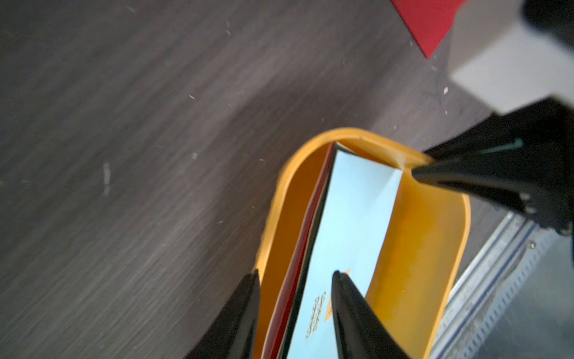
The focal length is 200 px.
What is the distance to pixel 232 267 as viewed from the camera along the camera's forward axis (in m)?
0.183

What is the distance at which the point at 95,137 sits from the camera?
5.57 inches

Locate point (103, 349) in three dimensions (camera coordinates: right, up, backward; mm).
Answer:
(-150, -132, -160)

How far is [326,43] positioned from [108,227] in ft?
0.746

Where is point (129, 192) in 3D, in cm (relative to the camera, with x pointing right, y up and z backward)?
(-12.3, -1.4, -15.2)

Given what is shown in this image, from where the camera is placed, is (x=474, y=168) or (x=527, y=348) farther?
(x=527, y=348)

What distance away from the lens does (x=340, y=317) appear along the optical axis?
0.082 m

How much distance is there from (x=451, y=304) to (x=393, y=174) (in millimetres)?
254

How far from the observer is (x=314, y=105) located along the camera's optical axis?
18.6 centimetres

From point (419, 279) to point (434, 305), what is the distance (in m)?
0.019

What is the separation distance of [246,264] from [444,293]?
0.165 meters

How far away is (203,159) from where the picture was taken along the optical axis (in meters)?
0.164

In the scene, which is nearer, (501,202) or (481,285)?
(501,202)

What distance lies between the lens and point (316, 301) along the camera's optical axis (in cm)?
13.6

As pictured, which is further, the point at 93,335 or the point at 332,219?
the point at 93,335

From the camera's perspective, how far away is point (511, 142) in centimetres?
10.7

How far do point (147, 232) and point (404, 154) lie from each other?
19.9cm

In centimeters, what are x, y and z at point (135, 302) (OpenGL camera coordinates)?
(-12.7, -9.8, -16.3)

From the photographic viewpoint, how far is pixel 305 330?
13.4cm

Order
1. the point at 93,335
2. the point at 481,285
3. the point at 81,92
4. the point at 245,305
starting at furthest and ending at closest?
the point at 481,285, the point at 93,335, the point at 81,92, the point at 245,305

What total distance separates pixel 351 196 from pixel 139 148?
15.8 centimetres

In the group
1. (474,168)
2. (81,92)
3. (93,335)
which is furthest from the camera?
(93,335)

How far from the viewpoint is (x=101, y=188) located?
146mm
